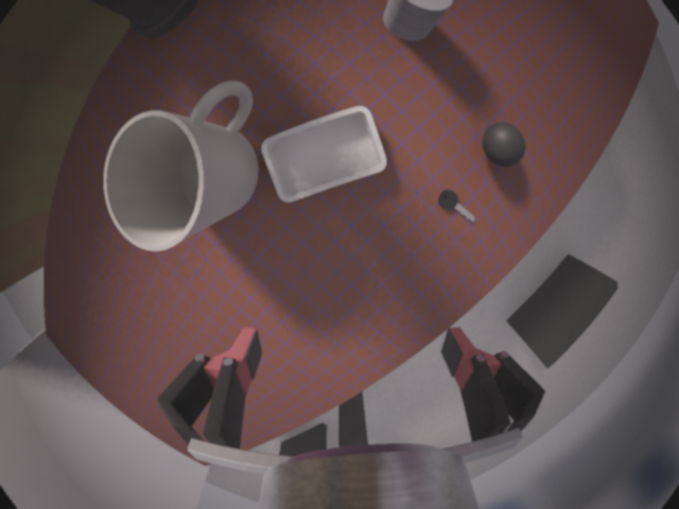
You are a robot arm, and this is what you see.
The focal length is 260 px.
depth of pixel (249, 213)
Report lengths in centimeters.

22.8

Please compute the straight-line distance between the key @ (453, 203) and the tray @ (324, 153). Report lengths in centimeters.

12.8

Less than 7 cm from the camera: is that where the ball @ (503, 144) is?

No

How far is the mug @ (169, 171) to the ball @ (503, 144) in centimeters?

29.5

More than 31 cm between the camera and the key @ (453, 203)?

No

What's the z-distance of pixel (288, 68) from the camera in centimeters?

18.2

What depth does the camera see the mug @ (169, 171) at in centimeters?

18.9

